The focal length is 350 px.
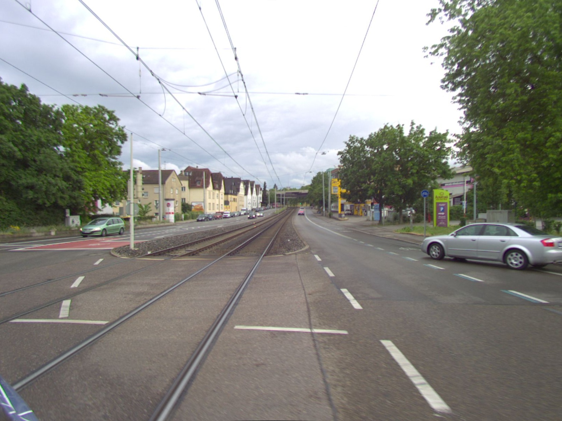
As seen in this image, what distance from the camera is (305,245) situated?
1446cm

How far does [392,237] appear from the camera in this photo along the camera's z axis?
81.6 ft

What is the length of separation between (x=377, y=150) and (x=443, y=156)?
23.8 feet

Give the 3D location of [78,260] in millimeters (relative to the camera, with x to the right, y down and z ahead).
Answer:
(-6577, 1571, 11253)

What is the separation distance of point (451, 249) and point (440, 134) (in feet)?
99.8

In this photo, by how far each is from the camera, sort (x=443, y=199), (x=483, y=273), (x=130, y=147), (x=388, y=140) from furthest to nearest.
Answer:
(x=388, y=140), (x=443, y=199), (x=130, y=147), (x=483, y=273)

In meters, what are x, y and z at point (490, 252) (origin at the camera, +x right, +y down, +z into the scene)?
(6.73, 1.32, 11.41)

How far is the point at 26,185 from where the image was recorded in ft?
110

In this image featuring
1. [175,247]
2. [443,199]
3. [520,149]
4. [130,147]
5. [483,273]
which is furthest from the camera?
[443,199]

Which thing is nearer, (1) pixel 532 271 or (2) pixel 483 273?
(2) pixel 483 273

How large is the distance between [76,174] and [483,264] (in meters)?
37.0

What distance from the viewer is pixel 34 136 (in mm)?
31191

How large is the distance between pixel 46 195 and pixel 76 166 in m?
6.37

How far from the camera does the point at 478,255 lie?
460 inches

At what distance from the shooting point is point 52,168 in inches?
1253

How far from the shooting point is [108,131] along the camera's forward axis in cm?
3879

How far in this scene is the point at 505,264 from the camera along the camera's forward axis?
1117cm

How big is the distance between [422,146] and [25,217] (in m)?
40.1

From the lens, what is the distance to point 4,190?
3045 cm

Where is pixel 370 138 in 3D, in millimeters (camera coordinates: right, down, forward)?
(11090, -8694, 43724)

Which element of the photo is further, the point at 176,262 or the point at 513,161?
the point at 513,161

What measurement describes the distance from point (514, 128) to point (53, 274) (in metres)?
16.8

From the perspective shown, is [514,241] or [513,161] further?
[513,161]
